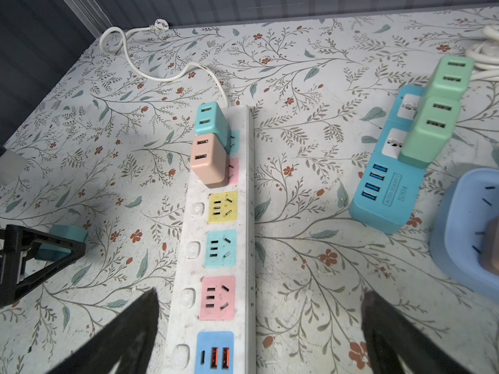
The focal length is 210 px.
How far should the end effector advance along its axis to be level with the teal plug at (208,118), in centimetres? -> Projected onto the approach axis, the distance from the fingertips to the teal plug at (208,118) comes to 17.6 cm.
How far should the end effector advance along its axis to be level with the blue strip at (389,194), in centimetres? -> Projected onto the approach axis, the distance from the fingertips to the blue strip at (389,194) comes to 10.9 cm.
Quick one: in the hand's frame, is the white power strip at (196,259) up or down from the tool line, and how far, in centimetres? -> For the arm to point straight at the white power strip at (196,259), its up/down shift in gripper coordinates is 7.6 cm down.
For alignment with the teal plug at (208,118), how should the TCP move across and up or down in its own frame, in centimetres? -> In the gripper's frame, pointing the fingers straight at the teal plug at (208,118) calls for a shift of 5.4 cm left and 4.2 cm up.
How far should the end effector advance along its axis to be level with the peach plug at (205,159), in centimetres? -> Projected onto the approach axis, the distance from the fingertips to the peach plug at (205,159) comes to 13.5 cm.
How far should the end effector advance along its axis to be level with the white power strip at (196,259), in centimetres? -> Projected onto the approach axis, the distance from the fingertips to the white power strip at (196,259) comes to 9.8 cm.
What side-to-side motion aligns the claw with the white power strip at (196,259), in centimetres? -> The sideways correction needed to align the end effector with the white power strip at (196,259) is 6.4 cm left.
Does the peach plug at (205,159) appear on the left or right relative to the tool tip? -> The lateral correction needed for the peach plug at (205,159) is to the left.
